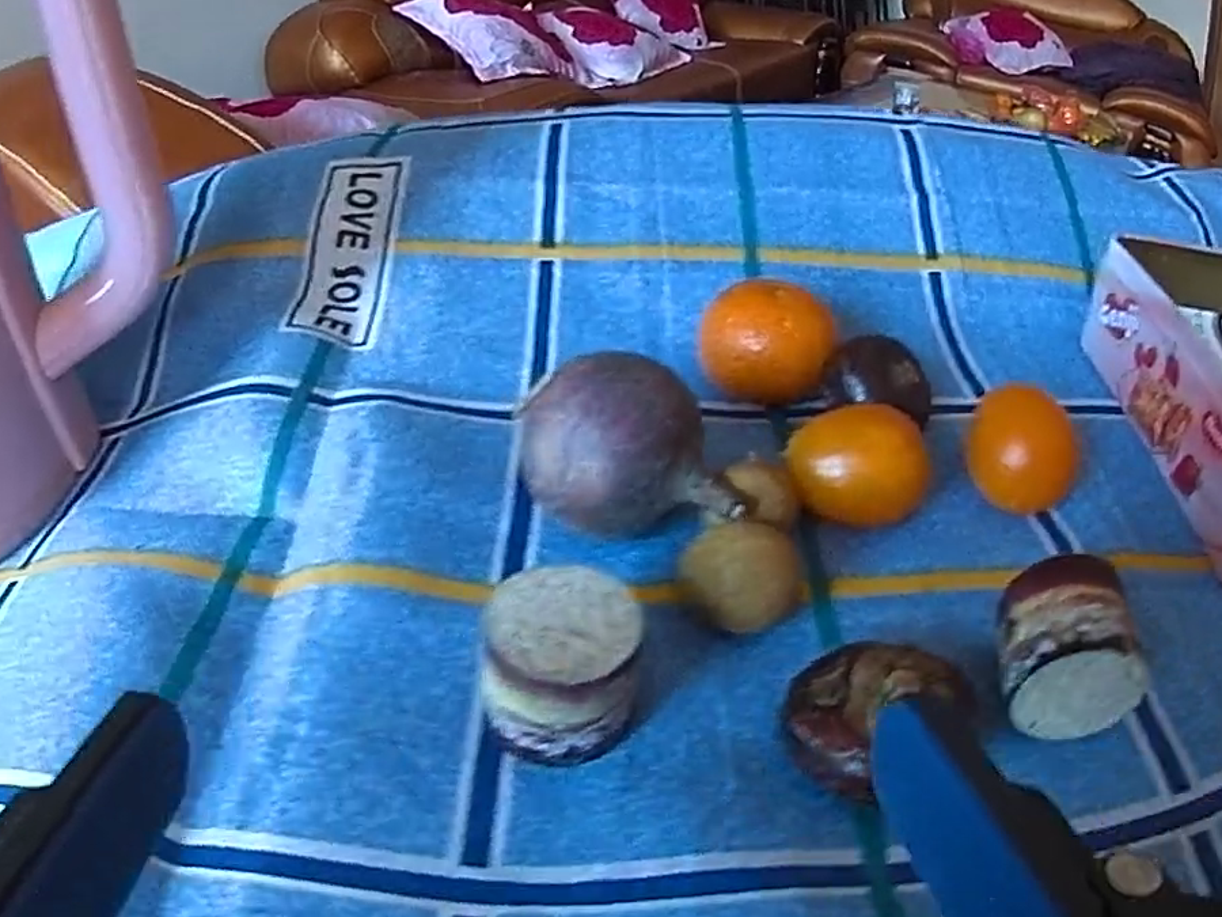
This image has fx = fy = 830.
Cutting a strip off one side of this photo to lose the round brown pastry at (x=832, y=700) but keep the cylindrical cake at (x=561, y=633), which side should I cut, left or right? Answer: Right.
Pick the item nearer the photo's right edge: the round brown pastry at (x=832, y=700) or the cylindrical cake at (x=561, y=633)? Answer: The round brown pastry.
